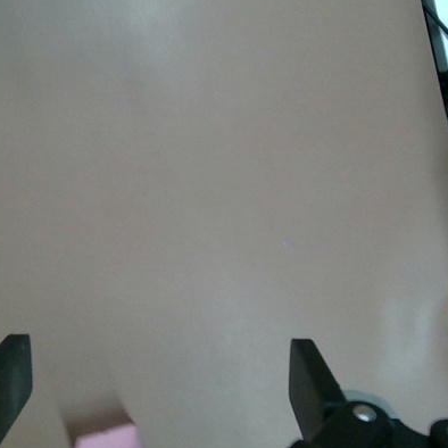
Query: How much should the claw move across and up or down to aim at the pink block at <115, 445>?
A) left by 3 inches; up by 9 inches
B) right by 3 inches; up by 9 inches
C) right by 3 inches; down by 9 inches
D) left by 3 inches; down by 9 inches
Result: D) left by 3 inches; down by 9 inches
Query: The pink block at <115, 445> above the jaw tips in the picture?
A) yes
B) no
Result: B) no
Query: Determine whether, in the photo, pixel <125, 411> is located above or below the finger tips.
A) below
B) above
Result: A) below
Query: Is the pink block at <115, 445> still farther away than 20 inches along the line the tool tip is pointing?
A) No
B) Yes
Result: A) No
